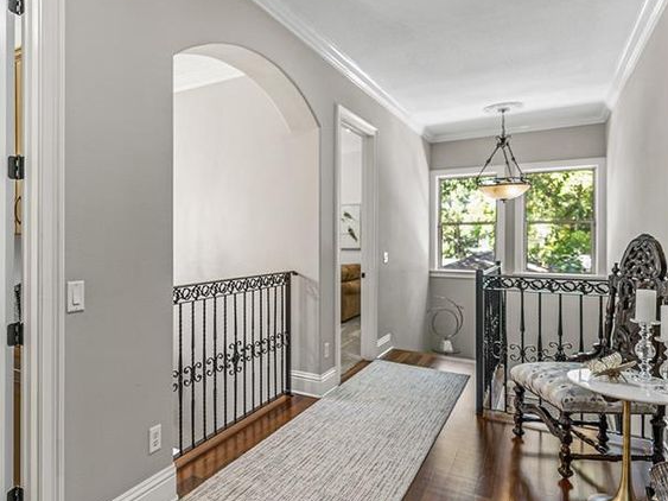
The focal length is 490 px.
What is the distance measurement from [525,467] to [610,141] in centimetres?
431

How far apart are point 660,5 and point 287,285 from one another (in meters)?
2.98

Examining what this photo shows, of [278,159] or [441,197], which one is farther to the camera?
[441,197]

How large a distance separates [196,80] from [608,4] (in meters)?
3.21

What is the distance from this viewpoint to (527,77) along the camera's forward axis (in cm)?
492

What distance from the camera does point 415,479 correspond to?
2721 millimetres

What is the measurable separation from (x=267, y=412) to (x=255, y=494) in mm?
1149

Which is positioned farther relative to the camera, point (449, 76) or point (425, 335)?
point (425, 335)

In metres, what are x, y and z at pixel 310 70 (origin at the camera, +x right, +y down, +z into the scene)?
(-0.21, -1.35, 3.65)

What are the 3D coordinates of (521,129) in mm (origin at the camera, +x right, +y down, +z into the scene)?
(2303, -1549, 6742)

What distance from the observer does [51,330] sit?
1577 mm

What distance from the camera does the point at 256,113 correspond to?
168 inches

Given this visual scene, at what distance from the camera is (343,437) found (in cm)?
315

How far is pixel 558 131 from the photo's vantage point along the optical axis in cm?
661

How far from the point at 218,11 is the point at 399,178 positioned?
354 centimetres

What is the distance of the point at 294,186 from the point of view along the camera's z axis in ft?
13.0

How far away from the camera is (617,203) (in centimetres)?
543

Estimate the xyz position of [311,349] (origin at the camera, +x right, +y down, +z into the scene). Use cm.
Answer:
(-22, 79, 394)

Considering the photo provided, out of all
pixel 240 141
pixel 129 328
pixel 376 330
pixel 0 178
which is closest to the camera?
pixel 0 178

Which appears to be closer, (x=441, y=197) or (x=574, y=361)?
(x=574, y=361)

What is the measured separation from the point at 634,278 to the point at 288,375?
239cm

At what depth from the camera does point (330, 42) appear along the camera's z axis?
12.3 ft

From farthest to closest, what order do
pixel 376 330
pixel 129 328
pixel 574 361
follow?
pixel 376 330, pixel 574 361, pixel 129 328
